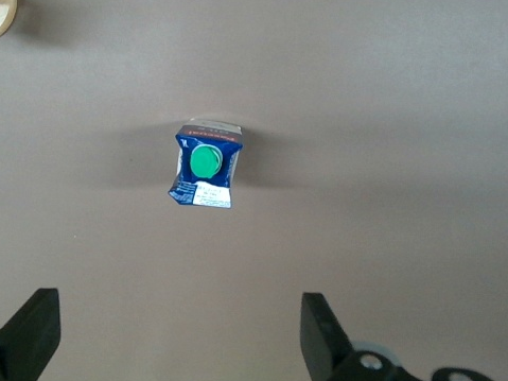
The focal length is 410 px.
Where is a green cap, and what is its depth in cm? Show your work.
Location: (207, 157)
Edge pixels: (206, 144), (206, 177)
Size in pixels = 177 - 144 = 33 px
Actual size ~ 3.3 cm
Distance = focal length * actual size / size in pixels = 410 * 3.3 / 33 = 41.0 cm
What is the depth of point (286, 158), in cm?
61.6
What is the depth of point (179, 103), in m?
0.610
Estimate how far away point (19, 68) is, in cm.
61.2
